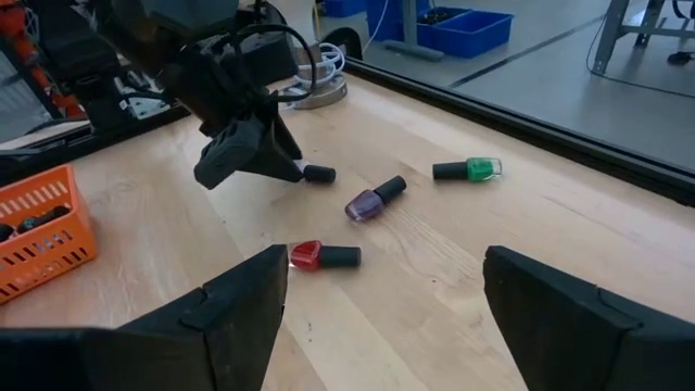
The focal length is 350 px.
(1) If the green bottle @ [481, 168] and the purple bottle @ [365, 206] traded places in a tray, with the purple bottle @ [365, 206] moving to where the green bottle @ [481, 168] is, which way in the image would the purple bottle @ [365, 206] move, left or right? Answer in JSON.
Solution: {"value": "right"}
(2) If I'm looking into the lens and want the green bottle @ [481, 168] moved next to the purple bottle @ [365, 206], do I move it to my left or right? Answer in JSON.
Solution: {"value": "right"}
